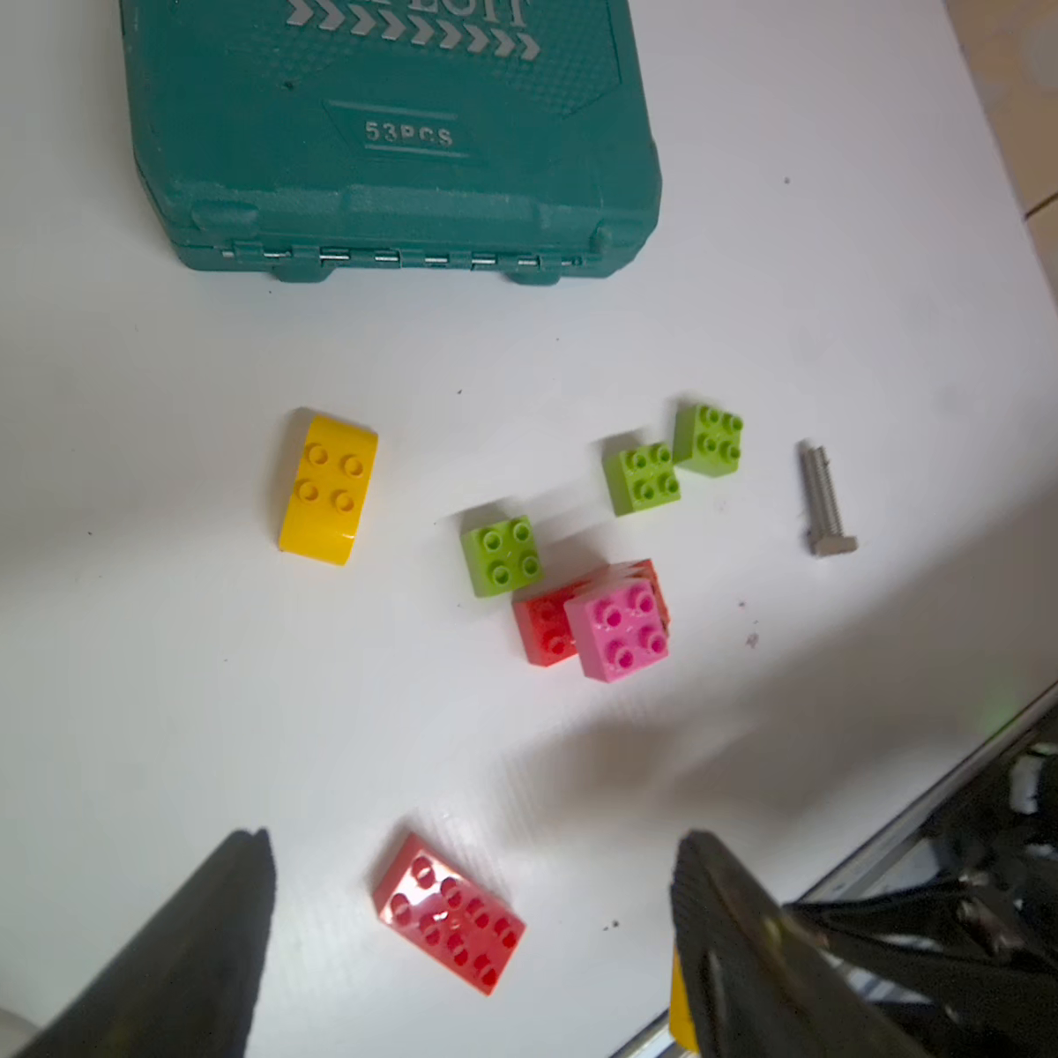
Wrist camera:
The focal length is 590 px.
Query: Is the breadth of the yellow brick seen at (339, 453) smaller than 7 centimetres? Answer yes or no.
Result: Yes
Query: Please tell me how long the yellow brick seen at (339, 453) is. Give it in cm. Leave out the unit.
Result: 5.8
